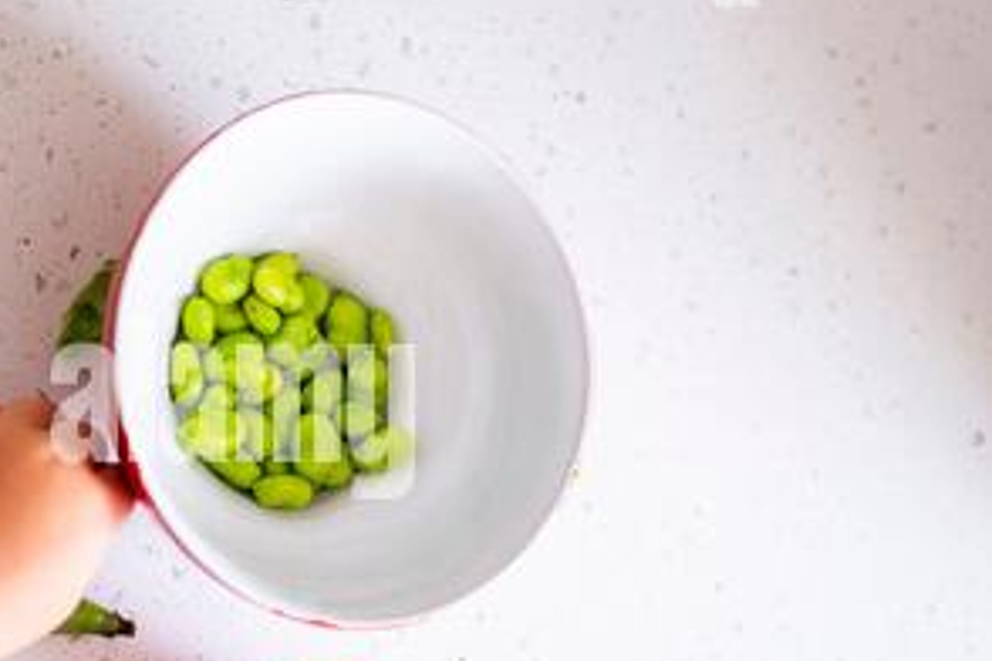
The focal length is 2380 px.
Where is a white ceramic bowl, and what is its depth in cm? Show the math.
Position in the image: (440, 295)
Endpoints: (325, 92), (413, 618)
Span in pixels = √((413 − 325)² + (618 − 92)²) = 533 px
Physical span ≈ 14.0 cm
Distance = focal length × physical span ÷ span in pixels = 2380 × 14.0 ÷ 533 = 62.5 cm
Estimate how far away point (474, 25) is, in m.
0.658
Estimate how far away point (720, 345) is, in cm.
66.3
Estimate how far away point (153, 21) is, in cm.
64.9
